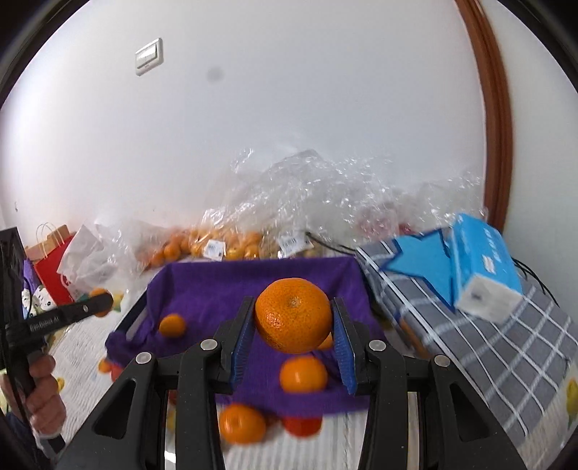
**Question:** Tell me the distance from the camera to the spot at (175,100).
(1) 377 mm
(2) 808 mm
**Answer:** 1

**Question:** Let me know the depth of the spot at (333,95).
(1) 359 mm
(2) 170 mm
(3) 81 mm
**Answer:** 1

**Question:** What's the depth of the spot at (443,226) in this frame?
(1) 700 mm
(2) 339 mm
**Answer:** 2

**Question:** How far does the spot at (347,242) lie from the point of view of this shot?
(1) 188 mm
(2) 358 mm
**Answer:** 2

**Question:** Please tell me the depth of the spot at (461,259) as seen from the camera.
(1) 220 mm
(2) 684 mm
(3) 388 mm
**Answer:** 1

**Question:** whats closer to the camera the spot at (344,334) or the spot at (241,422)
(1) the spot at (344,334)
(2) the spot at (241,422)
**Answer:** 1

